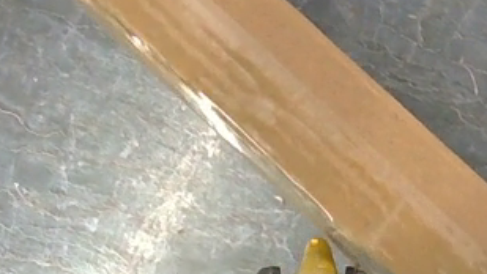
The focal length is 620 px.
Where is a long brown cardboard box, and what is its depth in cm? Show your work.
Position in the image: (401, 202)
Opposite edges: (256, 161), (349, 59)
Apparent span = sqrt((349 - 256)**2 + (161 - 59)**2) = 138 px
Actual span ~ 3.4 cm
Distance = focal length * actual span / apparent span = 620 * 3.4 / 138 = 15.3 cm
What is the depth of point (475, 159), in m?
0.273
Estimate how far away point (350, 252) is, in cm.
14.6
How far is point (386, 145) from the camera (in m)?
0.146
